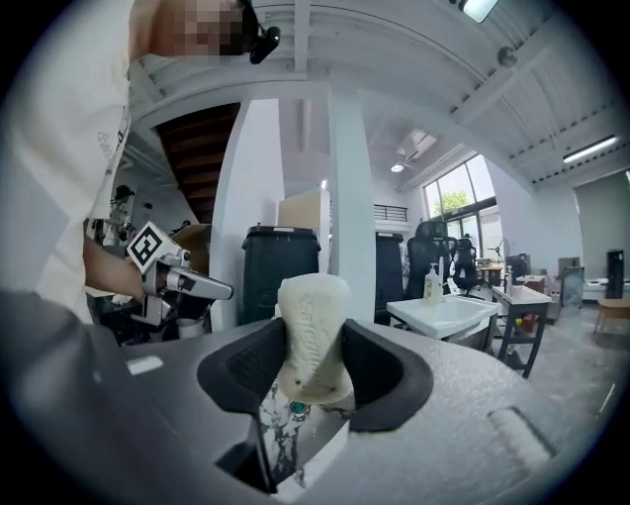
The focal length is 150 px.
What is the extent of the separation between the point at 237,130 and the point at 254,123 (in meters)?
0.394

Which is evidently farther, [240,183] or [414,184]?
[414,184]

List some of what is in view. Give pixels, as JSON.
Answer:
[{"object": "soap", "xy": [313, 332]}]

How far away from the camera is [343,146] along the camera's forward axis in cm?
78.9

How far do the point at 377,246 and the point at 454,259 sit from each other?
0.793 meters

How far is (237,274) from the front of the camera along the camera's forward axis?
1188 millimetres

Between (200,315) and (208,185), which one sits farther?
(208,185)

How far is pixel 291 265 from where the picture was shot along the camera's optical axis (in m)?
1.007

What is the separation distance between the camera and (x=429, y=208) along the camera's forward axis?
5306mm

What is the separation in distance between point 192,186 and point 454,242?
11.351 ft

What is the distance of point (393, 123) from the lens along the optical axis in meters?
3.663

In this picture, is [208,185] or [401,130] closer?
[208,185]

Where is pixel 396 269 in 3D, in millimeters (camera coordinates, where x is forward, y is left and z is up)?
(1151, -672, -146)

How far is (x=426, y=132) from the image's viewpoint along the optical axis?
3.323m

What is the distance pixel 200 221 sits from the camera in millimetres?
2393

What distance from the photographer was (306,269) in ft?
3.387

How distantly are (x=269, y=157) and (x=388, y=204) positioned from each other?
5.947 metres

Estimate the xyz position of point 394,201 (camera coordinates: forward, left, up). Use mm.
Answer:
(6250, -3666, 2349)
